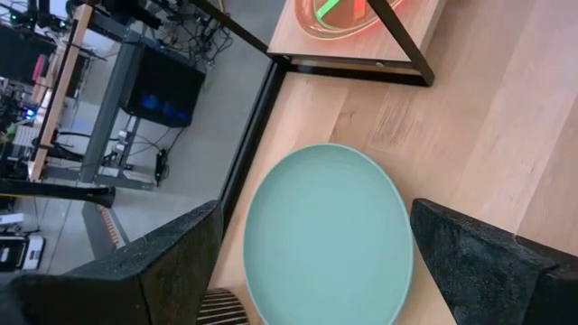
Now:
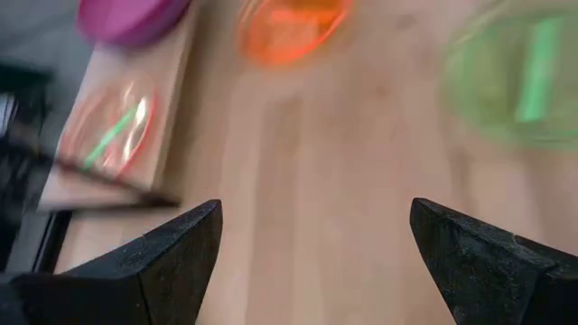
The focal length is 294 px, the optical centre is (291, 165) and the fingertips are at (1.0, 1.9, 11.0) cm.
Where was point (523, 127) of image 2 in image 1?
out of view
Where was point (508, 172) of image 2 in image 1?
out of view
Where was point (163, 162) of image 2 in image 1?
[434, 22]
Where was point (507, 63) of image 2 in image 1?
out of view
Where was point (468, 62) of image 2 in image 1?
out of view
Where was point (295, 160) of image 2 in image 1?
out of view
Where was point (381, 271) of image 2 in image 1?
out of view
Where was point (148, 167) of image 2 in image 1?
[416, 23]
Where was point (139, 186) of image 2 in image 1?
[400, 45]
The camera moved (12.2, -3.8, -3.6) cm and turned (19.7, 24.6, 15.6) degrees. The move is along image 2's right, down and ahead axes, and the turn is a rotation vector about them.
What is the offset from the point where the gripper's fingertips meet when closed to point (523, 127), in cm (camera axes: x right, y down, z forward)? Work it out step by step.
Match in image 1: out of view, so can't triangulate
Depth by eye ≈ 23.3 cm
Right of the camera ≈ 18.7 cm
Down from the camera ≈ -3.1 cm
From the fingertips = (right, down, depth) - fingertips = (18.7, -3.1, 23.3) - (1.0, 1.9, 11.0) = (17.7, -5.0, 12.3) cm
Between the fingers? no
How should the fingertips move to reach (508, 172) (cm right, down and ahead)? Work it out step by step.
Match in image 1: out of view, so can't triangulate
Depth by eye ≈ 22.6 cm
Right of the camera ≈ 16.9 cm
Down from the camera ≈ 0.6 cm
From the fingertips = (right, down, depth) - fingertips = (16.9, 0.6, 22.6) - (1.0, 1.9, 11.0) = (15.9, -1.3, 11.6) cm
Between the fingers? no
